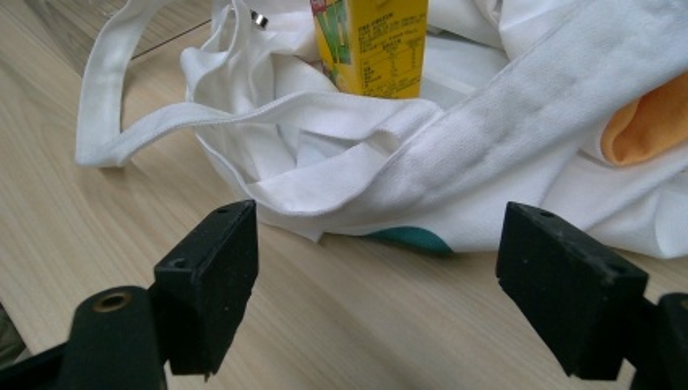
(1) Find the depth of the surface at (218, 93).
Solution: 0.195m
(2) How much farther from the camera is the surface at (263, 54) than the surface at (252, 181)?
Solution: 0.031m
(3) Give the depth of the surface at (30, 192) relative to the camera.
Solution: 0.211m
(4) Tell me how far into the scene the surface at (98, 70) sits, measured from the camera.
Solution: 0.251m
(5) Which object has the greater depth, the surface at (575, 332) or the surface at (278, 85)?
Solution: the surface at (278, 85)
